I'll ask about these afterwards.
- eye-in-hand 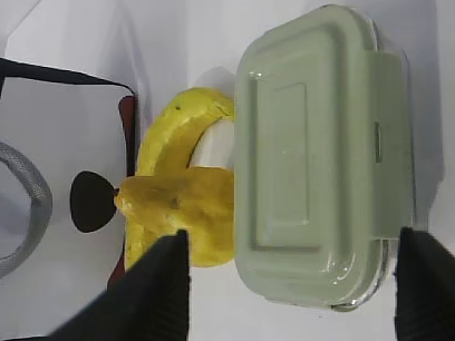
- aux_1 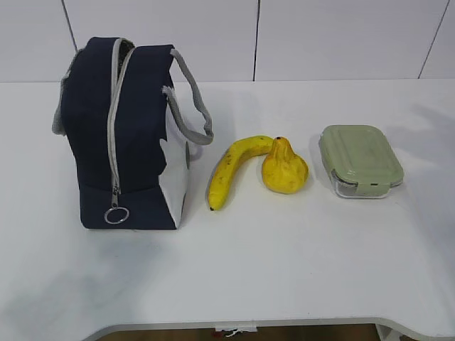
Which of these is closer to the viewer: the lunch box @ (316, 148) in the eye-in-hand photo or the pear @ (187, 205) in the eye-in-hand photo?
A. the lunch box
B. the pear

A. the lunch box

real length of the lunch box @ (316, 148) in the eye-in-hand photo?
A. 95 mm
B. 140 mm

B. 140 mm

